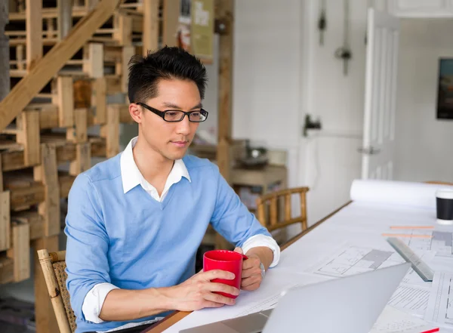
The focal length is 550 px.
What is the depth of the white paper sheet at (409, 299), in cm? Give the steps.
Endpoints: (393, 294), (427, 304)
Real span: about 8.8 cm
Span in the image = sqrt((427 - 393)^2 + (304 - 294)^2) = 35 px
Depth = focal length * real span / span in the image = 550 * 8.8 / 35 = 138.3 cm
